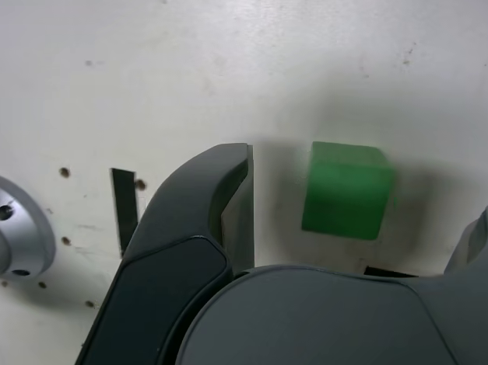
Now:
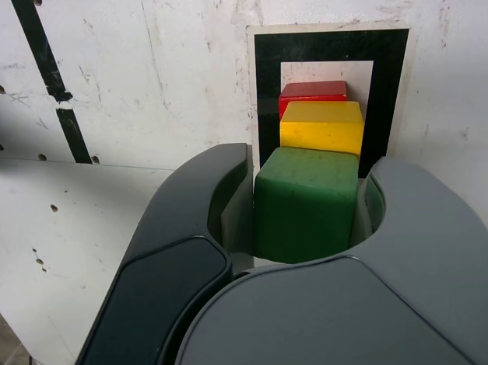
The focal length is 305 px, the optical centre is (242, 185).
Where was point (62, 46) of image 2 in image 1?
hidden
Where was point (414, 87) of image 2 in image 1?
out of view
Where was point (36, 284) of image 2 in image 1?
out of view
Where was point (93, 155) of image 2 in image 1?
hidden
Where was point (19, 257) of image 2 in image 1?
out of view
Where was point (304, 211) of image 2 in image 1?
moved
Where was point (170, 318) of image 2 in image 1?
on the gripper
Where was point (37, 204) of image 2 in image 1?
[64, 341]
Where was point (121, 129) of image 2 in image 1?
hidden
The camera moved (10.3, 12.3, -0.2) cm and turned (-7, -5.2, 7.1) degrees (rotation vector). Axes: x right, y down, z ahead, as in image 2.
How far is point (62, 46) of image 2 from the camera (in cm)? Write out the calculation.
Same point in image 1: hidden, so can't triangulate
Depth ≈ 24.7 cm
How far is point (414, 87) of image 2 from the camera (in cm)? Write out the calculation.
Same point in image 1: out of view, so can't triangulate
Depth ≈ 20.0 cm
